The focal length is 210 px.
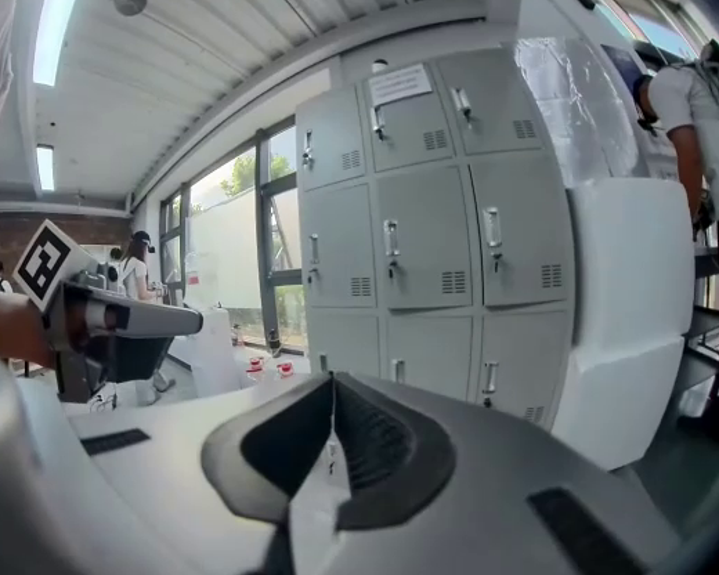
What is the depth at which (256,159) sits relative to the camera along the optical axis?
162.9cm

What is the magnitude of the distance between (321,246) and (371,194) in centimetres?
25.4

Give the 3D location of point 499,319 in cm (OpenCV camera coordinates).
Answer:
(41.0, 10.0, 55.9)

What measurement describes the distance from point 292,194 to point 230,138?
1.030 meters

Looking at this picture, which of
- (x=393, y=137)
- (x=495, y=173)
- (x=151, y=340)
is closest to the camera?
(x=151, y=340)

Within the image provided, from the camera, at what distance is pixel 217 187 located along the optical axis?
1963 millimetres

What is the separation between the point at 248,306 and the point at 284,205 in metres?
1.098

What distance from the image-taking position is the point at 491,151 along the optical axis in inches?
19.79

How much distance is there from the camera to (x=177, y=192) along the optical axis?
89.48 inches

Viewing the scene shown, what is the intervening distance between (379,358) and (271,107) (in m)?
2.077

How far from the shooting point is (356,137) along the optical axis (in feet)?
2.088

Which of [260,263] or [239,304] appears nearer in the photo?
[260,263]

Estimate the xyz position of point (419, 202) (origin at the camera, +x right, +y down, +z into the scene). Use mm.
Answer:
(185, -253, 591)

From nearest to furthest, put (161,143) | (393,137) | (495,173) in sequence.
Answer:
1. (495,173)
2. (393,137)
3. (161,143)

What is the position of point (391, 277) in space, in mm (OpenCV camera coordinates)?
(101, -31, 645)

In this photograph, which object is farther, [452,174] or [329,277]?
[329,277]

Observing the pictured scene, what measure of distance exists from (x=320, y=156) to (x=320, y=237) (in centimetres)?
31.6

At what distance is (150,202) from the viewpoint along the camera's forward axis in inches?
88.22

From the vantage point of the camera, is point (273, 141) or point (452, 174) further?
point (273, 141)

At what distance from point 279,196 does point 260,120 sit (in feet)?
2.618

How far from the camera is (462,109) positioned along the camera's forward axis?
19.89 inches

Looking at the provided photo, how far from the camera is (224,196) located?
6.347 feet

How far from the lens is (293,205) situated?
1.659m
